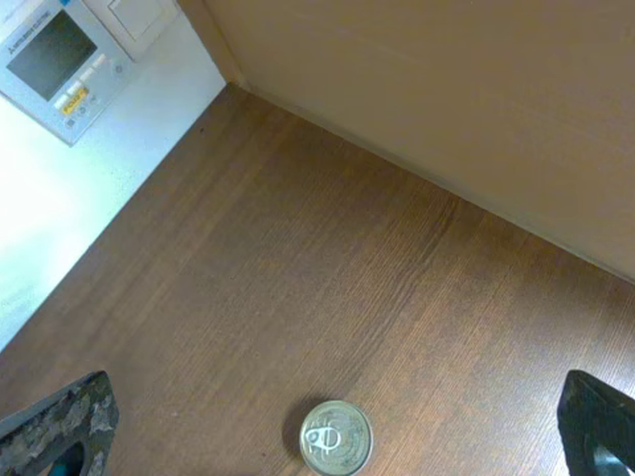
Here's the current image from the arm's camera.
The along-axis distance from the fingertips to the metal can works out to 24.7 centimetres.
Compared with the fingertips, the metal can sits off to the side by 0.5 centimetres left.
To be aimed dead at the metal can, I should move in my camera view down.
